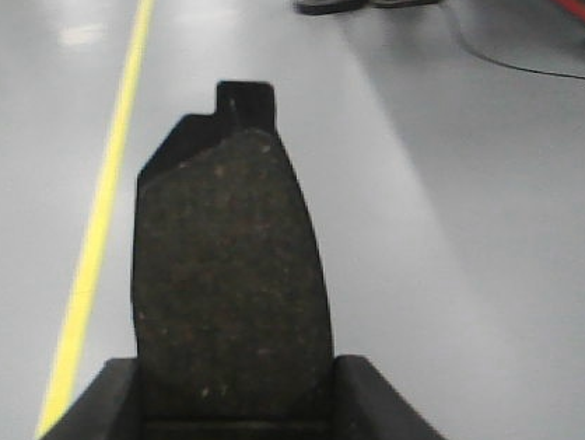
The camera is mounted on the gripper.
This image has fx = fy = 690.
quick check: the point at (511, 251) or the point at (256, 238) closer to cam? point at (256, 238)
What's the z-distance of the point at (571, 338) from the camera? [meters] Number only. 1.58
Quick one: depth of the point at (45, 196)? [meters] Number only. 2.21
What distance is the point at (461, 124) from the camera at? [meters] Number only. 2.47
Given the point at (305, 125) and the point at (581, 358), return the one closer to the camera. point at (581, 358)
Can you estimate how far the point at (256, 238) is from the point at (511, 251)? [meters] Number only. 1.82
